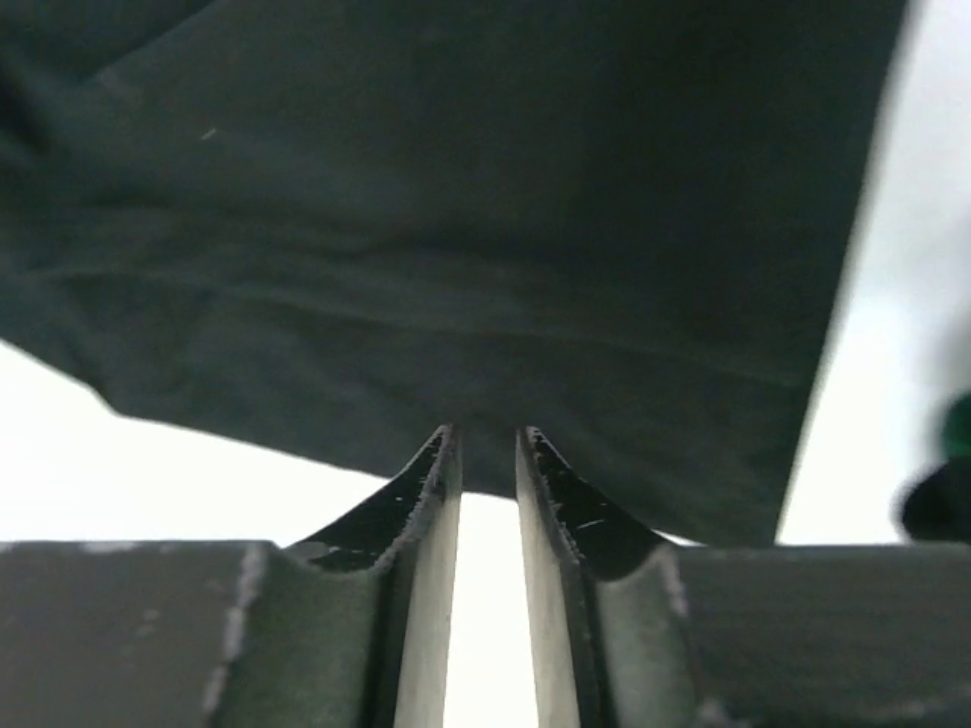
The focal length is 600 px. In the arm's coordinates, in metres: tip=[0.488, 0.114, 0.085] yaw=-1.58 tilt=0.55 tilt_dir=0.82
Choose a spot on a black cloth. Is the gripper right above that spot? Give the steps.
Black cloth: at (457, 197)
Going straight down, the gripper lands at: (559, 341)
Gap right in the picture ≈ -0.029 m
Gap up in the picture ≈ 0.046 m
Picture right, in the arm's axes = (cos(yaw), sin(yaw)) = (cos(-1.58), sin(-1.58)) = (-0.009, -1.000)
Picture up, in the arm's axes = (-sin(yaw), cos(yaw)) = (1.000, -0.009)
Move = gap right · picture right + gap up · picture up = -0.029 · (-0.009, -1.000) + 0.046 · (1.000, -0.009) = (0.046, 0.029) m
Goal = tip + move = (0.488, 0.114) + (0.046, 0.029) = (0.534, 0.143) m
Distance to move = √(0.046² + 0.029²) = 0.054 m
Lined up (within 0.02 m)? 0.054 ≥ 0.02, so no
